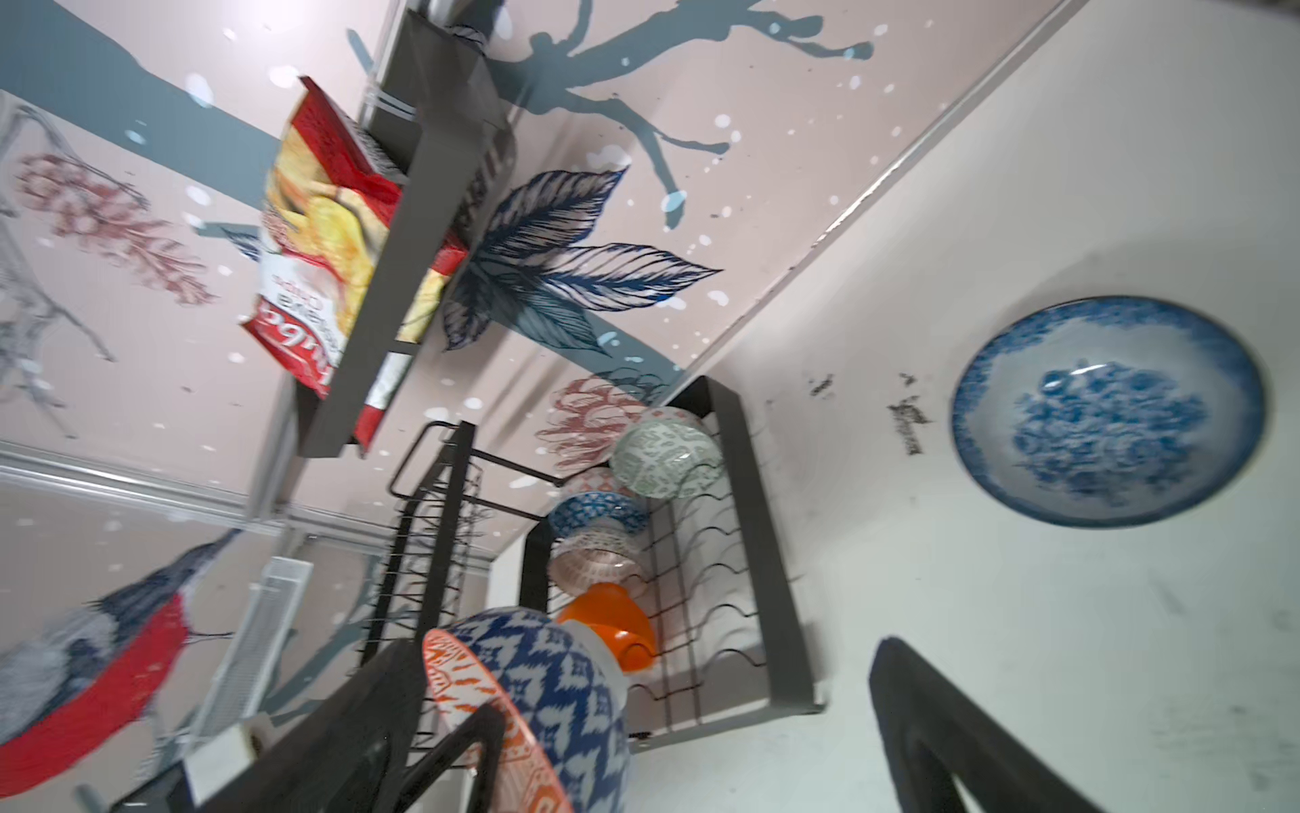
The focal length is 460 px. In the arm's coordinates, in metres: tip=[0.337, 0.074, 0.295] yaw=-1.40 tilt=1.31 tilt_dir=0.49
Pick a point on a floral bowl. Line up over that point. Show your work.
Floral bowl: at (1108, 404)
Going straight down, the gripper lands at: (1055, 741)
Offset right in the image ≈ 0.100 m
Offset up in the image ≈ 0.140 m
Image right, in the arm's axes = (cos(yaw), sin(yaw)) = (cos(-1.40), sin(-1.40)) = (0.170, -0.985)
Image up, in the arm's axes = (-sin(yaw), cos(yaw)) = (0.985, 0.170)
Move = offset right × image right + offset up × image up = 0.100 × (0.170, -0.985) + 0.140 × (0.985, 0.170) = (0.155, -0.075) m
Target = tip + move = (0.337, 0.074) + (0.155, -0.075) = (0.492, -0.001) m
Distance to move = √(0.155² + (-0.075)²) = 0.172 m
Lined up before moving (within 0.02 m)? 0.172 ≥ 0.02, so no
